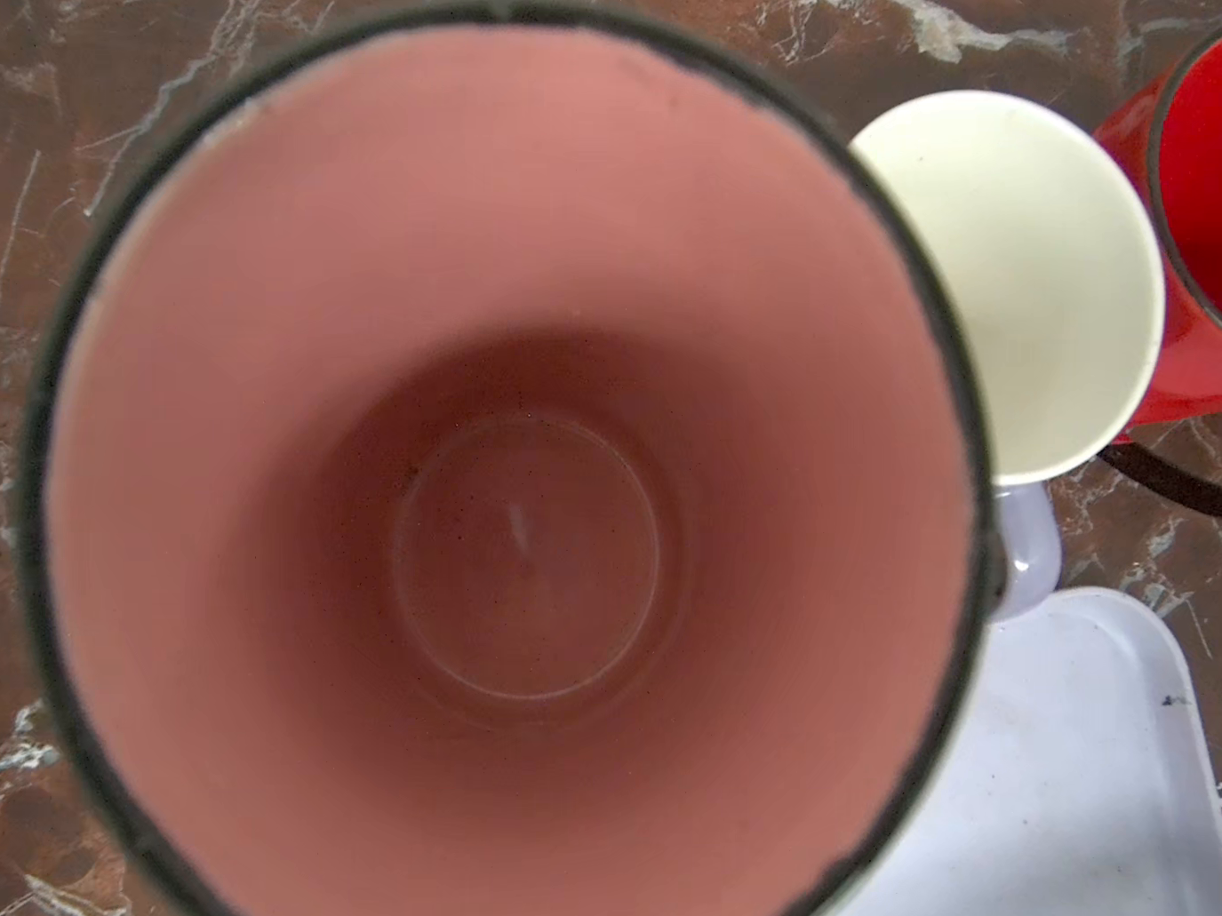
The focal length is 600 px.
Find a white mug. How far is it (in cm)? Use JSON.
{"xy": [1021, 205], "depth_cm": 15.3}
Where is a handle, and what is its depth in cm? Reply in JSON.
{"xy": [1181, 487], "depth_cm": 19.1}
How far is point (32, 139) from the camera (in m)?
0.216
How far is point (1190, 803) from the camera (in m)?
0.210
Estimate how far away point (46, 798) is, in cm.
20.1
